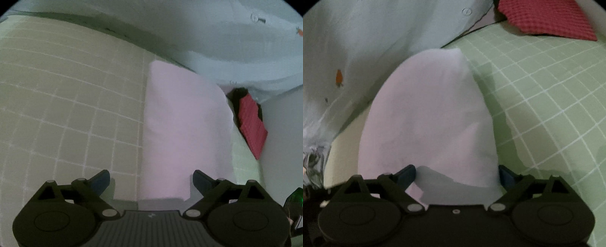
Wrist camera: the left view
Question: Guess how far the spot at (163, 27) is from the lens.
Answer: 31.5 cm

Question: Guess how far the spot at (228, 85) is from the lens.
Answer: 52.9 cm

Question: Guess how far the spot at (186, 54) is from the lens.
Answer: 40.9 cm

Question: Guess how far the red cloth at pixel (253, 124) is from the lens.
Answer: 54.3 cm

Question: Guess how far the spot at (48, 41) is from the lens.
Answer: 22.2 cm

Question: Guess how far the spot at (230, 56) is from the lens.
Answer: 38.0 cm

